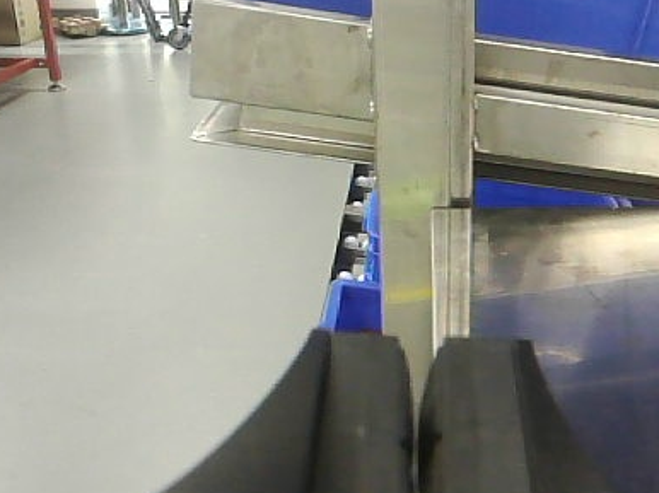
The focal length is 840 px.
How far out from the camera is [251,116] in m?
0.608

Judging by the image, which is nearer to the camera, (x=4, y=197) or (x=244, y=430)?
(x=244, y=430)

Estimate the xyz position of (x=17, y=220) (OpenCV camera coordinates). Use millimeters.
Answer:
(-819, -70, 2312)

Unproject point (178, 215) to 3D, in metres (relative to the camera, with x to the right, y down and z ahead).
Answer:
(-0.416, -0.087, 2.376)

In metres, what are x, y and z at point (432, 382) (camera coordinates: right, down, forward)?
(0.013, 0.017, 0.102)

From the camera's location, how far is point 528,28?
2.100 ft

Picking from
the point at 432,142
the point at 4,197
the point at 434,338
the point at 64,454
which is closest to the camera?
the point at 434,338

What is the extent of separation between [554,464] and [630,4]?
0.616 meters

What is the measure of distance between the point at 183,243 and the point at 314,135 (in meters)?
1.682

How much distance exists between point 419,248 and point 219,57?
18.8cm

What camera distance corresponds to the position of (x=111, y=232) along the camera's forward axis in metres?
2.243

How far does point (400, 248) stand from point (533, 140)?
0.372ft

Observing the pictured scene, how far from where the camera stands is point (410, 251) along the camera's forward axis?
1.846ft

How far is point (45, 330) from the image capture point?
5.842 ft

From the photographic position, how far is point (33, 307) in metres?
1.873

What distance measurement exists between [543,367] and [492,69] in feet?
0.881

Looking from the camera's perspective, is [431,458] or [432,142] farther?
[432,142]

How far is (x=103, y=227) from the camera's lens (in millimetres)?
2256

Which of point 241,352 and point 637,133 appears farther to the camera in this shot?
point 241,352

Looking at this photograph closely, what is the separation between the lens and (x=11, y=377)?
1625mm

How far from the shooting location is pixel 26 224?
2284 mm

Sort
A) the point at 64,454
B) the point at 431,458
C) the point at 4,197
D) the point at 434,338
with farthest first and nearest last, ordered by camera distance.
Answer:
the point at 4,197, the point at 64,454, the point at 434,338, the point at 431,458
